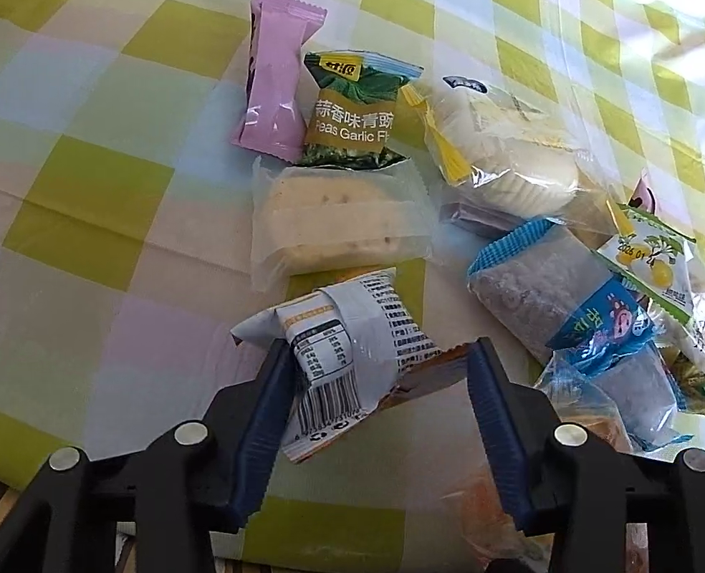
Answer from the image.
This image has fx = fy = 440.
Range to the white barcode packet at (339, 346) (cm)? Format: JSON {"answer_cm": 11.3}
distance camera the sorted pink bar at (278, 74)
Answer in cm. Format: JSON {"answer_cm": 16.7}
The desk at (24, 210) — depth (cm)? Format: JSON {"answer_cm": 13.3}
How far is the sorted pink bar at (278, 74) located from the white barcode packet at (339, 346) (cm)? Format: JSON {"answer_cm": 12.0}
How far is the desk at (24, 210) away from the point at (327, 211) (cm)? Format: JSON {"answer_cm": 12.0}
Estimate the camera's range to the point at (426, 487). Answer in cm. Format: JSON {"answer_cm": 15.2}
